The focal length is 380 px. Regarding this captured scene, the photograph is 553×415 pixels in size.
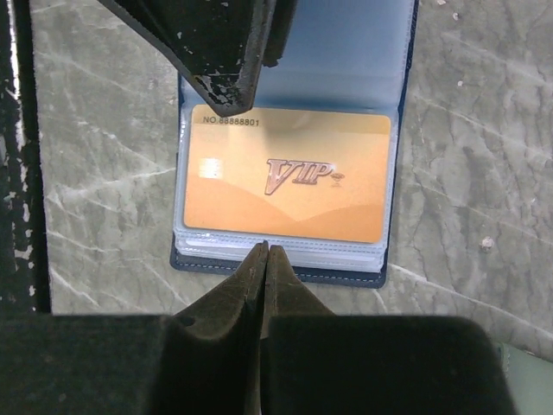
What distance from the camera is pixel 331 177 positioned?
0.159 meters

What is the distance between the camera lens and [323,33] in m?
0.154

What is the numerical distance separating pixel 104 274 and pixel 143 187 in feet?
0.173

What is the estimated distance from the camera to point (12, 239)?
20.2 centimetres

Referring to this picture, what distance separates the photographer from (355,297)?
0.187 metres

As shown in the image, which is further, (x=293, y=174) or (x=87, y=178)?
(x=87, y=178)

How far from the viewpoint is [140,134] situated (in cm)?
18.6

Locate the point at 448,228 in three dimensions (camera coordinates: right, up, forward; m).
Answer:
(0.082, -0.010, 0.177)

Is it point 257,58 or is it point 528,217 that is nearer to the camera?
point 257,58

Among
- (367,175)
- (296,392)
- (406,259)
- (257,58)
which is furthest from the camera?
(406,259)

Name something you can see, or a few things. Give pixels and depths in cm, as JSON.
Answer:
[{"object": "orange VIP card", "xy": [285, 186], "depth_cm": 16.1}, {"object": "marble-patterned table", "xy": [514, 130], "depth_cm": 16.7}]

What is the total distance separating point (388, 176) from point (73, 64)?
0.161 metres

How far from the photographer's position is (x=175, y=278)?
196mm

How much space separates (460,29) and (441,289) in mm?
120

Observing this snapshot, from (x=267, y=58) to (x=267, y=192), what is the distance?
5.4 centimetres

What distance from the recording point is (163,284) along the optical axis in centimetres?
19.7

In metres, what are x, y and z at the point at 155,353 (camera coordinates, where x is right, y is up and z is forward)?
(-0.010, -0.012, 0.032)

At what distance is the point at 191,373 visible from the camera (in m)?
0.043
